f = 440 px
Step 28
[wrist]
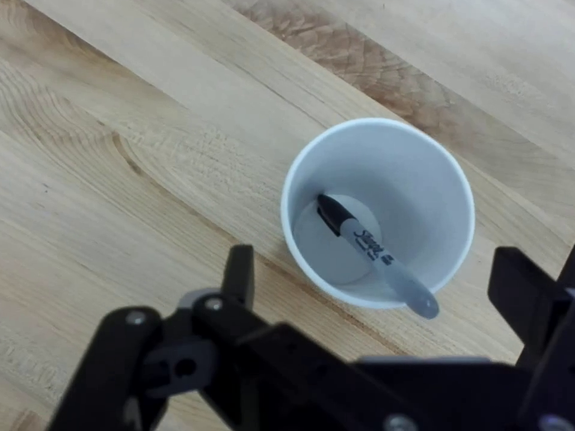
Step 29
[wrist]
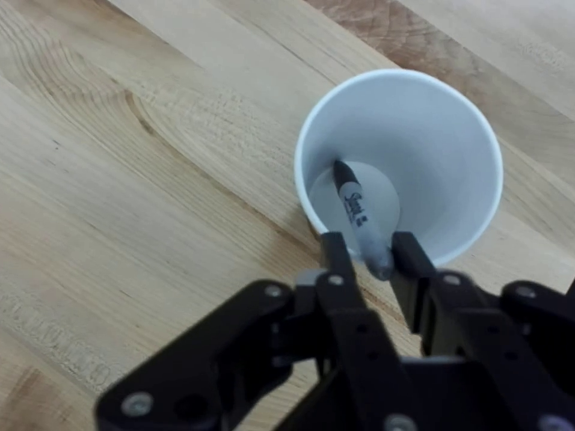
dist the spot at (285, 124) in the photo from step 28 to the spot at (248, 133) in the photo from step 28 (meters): 0.03
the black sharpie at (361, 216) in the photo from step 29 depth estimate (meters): 0.19
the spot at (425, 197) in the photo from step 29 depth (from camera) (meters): 0.25
